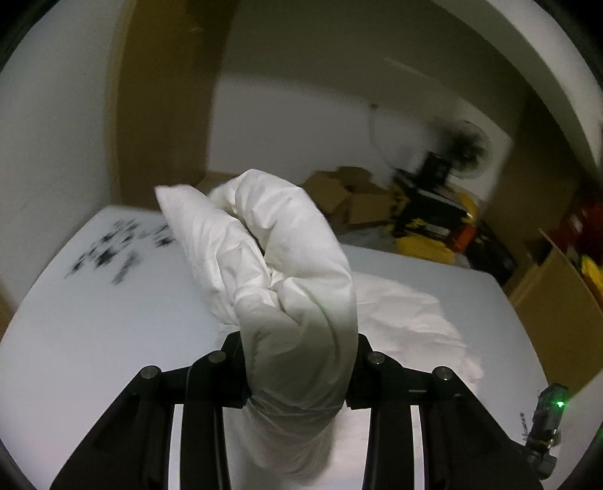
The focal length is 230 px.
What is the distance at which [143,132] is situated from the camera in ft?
2.216

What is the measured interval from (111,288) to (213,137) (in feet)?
5.086

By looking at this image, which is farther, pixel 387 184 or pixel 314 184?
pixel 387 184

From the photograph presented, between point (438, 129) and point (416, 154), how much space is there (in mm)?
313

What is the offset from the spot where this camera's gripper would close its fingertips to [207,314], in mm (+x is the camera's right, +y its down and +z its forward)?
(-143, 62, 218)

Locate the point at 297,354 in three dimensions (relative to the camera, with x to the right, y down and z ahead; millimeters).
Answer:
(1, 35, 75)

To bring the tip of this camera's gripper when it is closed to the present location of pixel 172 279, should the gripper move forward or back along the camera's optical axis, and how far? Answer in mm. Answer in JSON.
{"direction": "forward", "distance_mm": 267}

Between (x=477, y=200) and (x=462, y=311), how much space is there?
6.769 ft

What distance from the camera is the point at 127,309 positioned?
1.053ft

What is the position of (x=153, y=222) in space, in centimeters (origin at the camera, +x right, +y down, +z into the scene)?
(-37.6, -8.6, 52.7)

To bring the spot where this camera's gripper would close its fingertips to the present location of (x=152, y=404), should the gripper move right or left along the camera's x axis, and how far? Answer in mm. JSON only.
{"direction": "left", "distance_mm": 46}

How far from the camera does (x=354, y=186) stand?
4.795 ft

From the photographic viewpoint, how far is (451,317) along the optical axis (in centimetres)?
46.6

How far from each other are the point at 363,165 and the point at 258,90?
98.0cm

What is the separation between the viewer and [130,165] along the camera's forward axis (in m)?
0.661

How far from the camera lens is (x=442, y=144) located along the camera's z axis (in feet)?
4.444

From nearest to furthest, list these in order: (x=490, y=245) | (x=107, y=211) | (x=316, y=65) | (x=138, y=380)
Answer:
1. (x=138, y=380)
2. (x=107, y=211)
3. (x=316, y=65)
4. (x=490, y=245)

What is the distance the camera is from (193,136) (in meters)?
1.211

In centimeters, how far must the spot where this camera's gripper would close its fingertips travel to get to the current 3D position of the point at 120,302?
38.0

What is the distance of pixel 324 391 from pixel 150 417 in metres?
0.063

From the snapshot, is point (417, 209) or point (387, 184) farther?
point (387, 184)

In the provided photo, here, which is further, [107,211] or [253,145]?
[253,145]

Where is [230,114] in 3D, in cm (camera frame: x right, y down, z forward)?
(-47.9, -102.6, 142.7)

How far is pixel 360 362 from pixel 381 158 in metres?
1.865

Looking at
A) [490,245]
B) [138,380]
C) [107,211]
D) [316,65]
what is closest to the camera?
[138,380]

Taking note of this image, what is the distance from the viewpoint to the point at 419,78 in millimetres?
1179

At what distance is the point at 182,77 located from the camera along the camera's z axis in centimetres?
78.4
